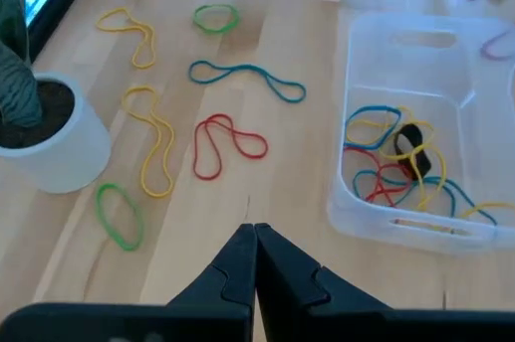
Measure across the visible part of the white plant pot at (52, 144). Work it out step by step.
True size ≈ 8.3 cm
Edge pixels: (14, 164), (91, 106)
Apparent size = √((91 - 14)² + (164 - 106)²) = 96 px
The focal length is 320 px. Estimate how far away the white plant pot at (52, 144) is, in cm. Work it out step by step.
Depth = focal length × true size / apparent size = 320 × 8.3 / 96 = 27.7 cm
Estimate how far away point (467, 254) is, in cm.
26.2
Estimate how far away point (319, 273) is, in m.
0.069
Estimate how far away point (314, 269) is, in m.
0.072
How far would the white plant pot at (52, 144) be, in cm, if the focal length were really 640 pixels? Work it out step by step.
Depth = focal length × true size / apparent size = 640 × 8.3 / 96 = 55.3 cm
